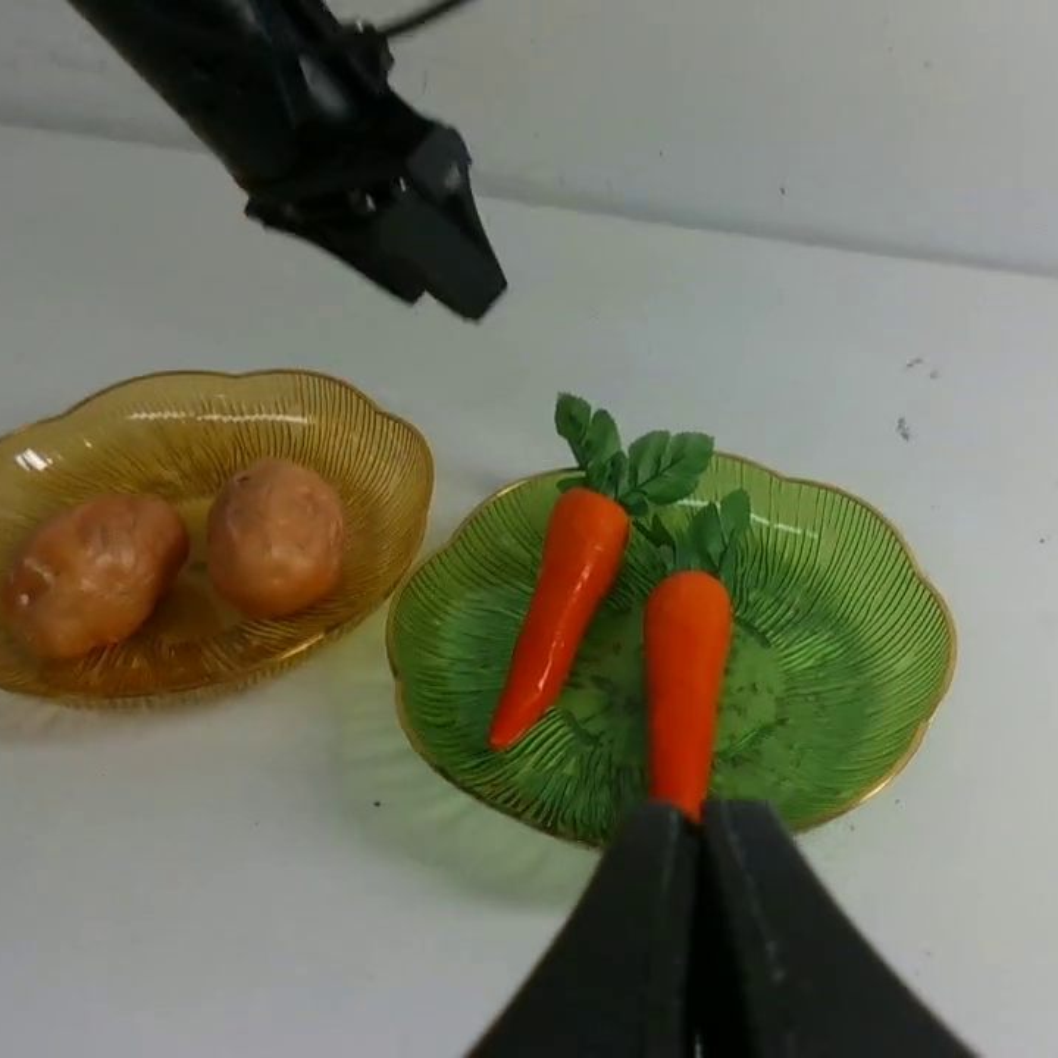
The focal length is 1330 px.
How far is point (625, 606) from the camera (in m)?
0.598
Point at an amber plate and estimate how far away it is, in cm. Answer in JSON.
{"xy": [157, 438], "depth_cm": 64.8}
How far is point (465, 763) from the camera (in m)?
0.535
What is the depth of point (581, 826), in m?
0.511
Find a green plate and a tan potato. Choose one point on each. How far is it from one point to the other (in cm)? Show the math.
Green plate: at (842, 651), depth ~ 57.7 cm
Tan potato: at (99, 563), depth ~ 55.1 cm
Gap in the image plane ~ 31.3 cm
Depth gap = 57.7 - 55.1 = 2.6 cm
Total distance = sqrt(gap in the image plane**2 + depth gap**2) = sqrt(31.3**2 + 2.6**2) = 31.4 cm
